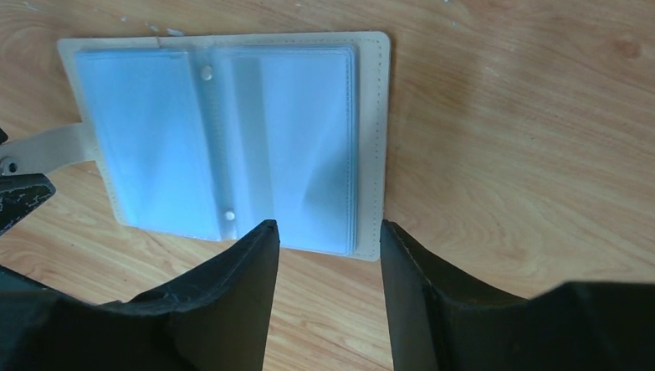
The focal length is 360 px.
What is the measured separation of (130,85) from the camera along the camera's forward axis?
168 mm

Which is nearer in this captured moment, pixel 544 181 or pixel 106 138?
pixel 544 181

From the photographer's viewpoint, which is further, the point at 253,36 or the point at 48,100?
the point at 48,100

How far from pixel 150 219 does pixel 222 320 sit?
0.151 m

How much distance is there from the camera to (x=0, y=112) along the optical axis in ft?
0.677

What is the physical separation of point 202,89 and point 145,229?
0.340 ft

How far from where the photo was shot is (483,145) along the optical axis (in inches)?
5.79

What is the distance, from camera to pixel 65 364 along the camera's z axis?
36 mm

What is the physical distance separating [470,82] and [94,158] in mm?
198

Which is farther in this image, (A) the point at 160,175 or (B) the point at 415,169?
(A) the point at 160,175

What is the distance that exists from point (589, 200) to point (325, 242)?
0.376 ft

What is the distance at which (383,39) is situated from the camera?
0.451ft

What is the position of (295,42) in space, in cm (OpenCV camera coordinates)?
(-1.3, -5.9, 14.9)

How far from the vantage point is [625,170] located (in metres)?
0.138

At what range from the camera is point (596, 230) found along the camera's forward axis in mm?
150

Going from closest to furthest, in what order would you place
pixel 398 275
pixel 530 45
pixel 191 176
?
pixel 398 275
pixel 530 45
pixel 191 176

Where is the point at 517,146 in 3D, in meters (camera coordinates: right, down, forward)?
(0.077, -0.016, 0.144)

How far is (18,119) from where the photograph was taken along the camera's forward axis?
205 mm

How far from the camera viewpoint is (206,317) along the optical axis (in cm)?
6.4

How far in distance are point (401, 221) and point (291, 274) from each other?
7.1 centimetres

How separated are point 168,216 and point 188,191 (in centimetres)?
2.4

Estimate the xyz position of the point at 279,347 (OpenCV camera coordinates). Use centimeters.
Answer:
(-3.1, 10.5, 23.0)

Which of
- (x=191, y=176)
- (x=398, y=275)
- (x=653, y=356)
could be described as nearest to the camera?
(x=653, y=356)
